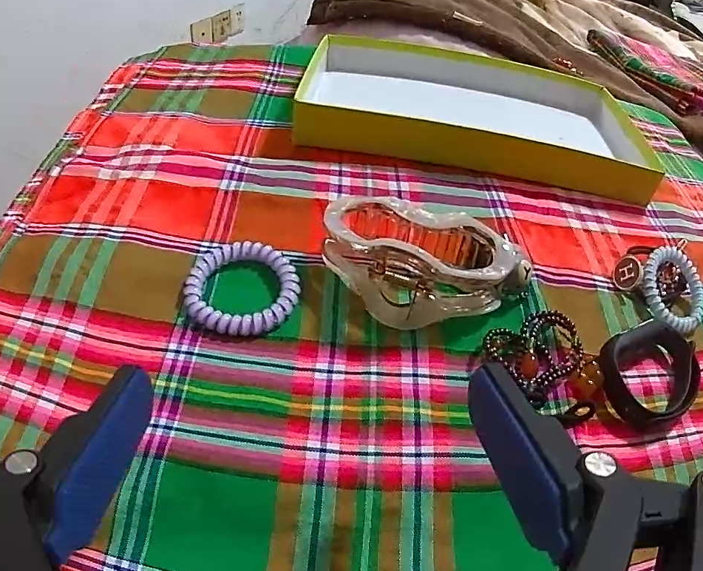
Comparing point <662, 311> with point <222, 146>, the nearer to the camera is point <662, 311>.
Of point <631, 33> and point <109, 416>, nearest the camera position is point <109, 416>.
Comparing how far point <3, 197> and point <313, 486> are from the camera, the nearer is point <313, 486>.
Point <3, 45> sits 57.7 centimeters from the camera.
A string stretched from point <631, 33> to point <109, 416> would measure 130.4 centimeters.
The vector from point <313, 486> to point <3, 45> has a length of 92.0 centimeters.
